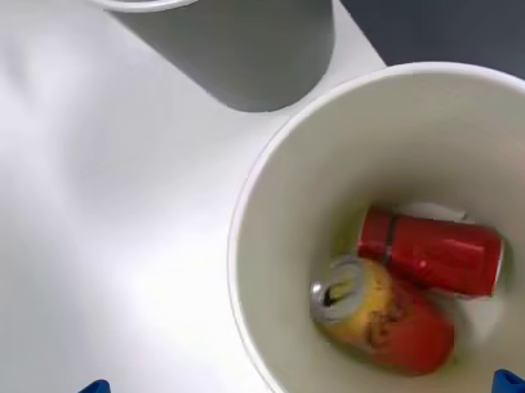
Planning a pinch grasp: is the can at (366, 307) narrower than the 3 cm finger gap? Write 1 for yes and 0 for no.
0
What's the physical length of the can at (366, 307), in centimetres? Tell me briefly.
That's around 12.3 cm.
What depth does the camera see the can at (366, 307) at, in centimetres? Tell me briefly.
It's 37.0 cm away.
